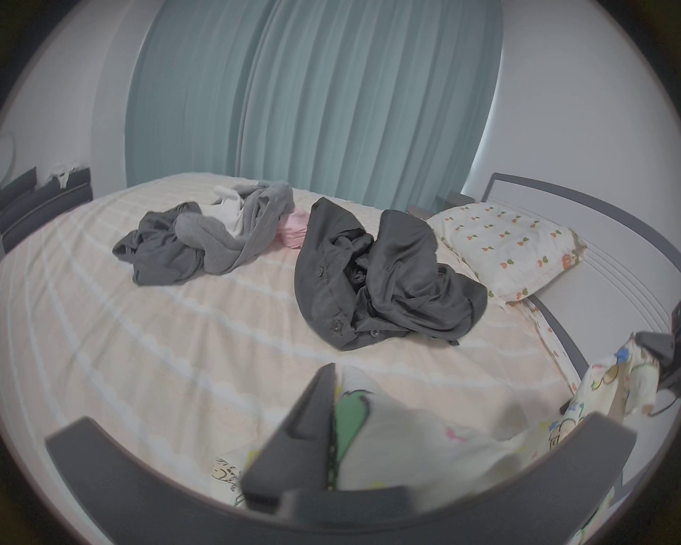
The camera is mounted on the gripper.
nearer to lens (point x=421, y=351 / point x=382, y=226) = point x=421, y=351
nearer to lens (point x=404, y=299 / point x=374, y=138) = point x=404, y=299
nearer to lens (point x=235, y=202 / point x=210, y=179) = point x=235, y=202
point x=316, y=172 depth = 1187 millimeters
